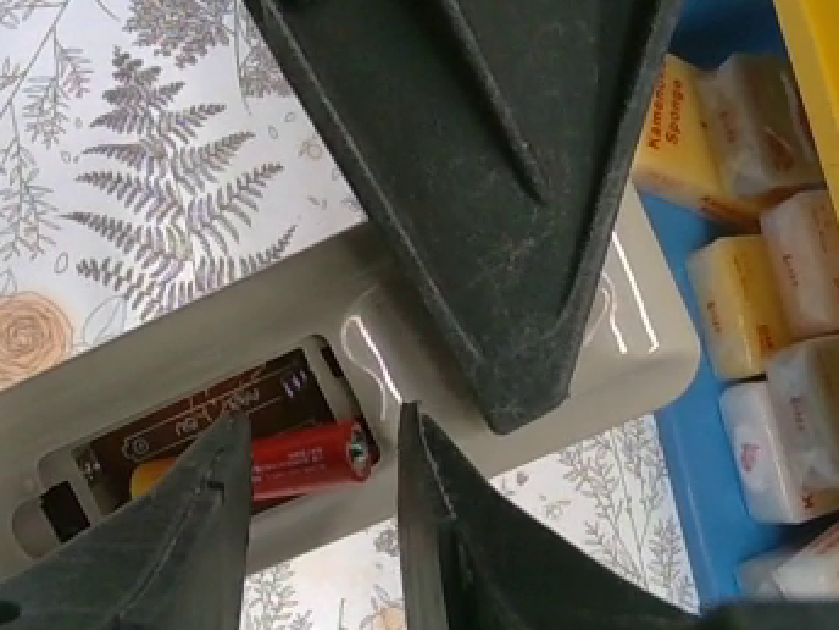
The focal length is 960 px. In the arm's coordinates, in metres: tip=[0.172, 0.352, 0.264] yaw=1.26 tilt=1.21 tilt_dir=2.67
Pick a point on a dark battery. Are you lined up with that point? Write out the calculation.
Dark battery: at (310, 460)
Where the gripper would land if lowered vertically: (311, 439)
Gap right in the picture: about 0.000 m
Gap up in the picture: about -0.003 m
Picture right, in the arm's axes = (cos(yaw), sin(yaw)) = (cos(1.26), sin(1.26)) = (0.306, 0.952)
Picture up, in the arm's axes = (-sin(yaw), cos(yaw)) = (-0.952, 0.306)
Move = gap right * picture right + gap up * picture up = 0.000 * (0.306, 0.952) + (-0.003) * (-0.952, 0.306) = (0.003, -0.001) m
Target = tip + move = (0.172, 0.352) + (0.003, -0.001) = (0.175, 0.351) m
Distance to move = sqrt(0.003^2 + (-0.001)^2) = 0.003 m
Lined up (within 0.02 m)? 0.003 < 0.02, so yes
